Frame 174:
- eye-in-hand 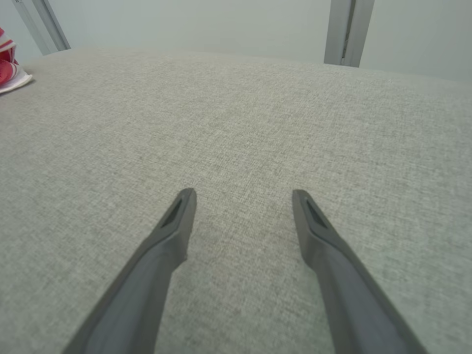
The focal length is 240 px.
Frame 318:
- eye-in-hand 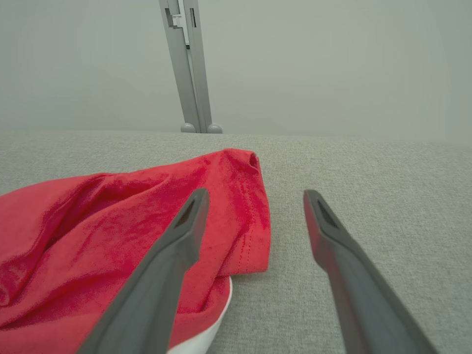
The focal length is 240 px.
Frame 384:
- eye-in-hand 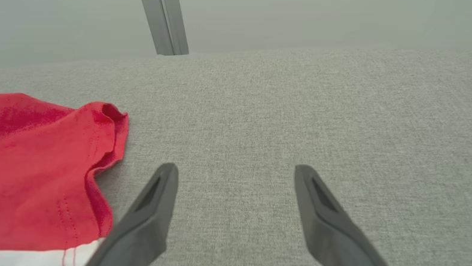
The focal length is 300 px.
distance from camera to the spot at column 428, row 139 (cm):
20.8
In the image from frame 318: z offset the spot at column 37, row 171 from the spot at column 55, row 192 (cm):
11.5
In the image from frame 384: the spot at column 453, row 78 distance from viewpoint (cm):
27.2
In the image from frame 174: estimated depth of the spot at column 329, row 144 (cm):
14.4
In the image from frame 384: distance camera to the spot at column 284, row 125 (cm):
22.7
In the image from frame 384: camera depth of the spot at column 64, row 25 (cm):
63.6
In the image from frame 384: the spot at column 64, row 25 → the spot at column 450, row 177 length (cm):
72.7
